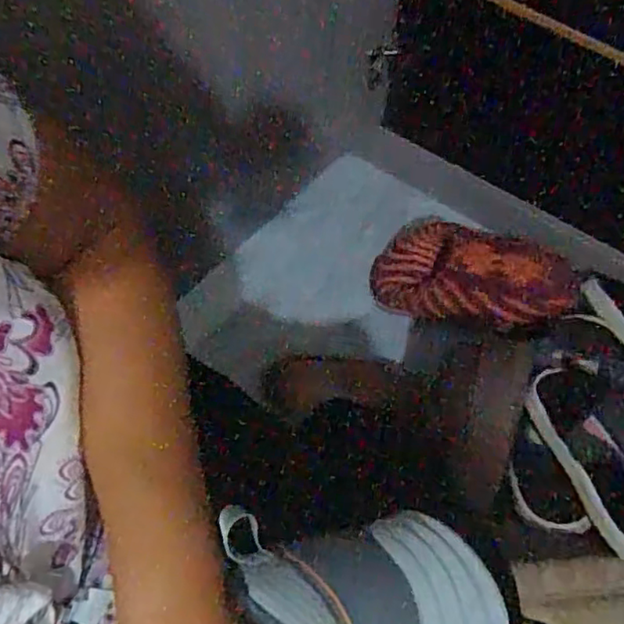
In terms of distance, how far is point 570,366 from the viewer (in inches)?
25.37

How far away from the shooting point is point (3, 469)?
24.9cm

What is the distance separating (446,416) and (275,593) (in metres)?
0.432

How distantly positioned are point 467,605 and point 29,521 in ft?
0.624

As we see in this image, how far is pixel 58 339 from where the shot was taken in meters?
0.271

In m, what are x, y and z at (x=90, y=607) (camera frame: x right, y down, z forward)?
(-0.124, 0.166, 0.355)

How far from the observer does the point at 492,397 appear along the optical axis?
2.166ft

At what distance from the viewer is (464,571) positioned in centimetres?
27.6

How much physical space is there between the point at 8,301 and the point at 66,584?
15.0cm

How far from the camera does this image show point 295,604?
0.254 meters

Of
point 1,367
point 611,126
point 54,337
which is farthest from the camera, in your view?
point 611,126

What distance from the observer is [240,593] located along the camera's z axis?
258 millimetres

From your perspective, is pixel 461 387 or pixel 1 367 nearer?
pixel 1 367

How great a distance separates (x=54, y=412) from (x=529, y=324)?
53.9 centimetres

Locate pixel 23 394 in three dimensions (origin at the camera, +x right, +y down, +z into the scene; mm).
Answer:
(-116, 33, 253)

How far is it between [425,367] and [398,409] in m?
0.055

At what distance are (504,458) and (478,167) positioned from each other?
0.282 meters

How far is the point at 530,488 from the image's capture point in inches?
23.44

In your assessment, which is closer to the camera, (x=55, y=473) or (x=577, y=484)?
(x=55, y=473)

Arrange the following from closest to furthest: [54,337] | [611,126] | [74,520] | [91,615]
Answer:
[54,337]
[74,520]
[91,615]
[611,126]

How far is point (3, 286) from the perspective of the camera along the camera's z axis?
23.8 cm

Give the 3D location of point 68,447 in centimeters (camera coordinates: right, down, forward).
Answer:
(-10.8, 6.0, 27.9)

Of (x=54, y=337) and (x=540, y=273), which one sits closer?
(x=54, y=337)
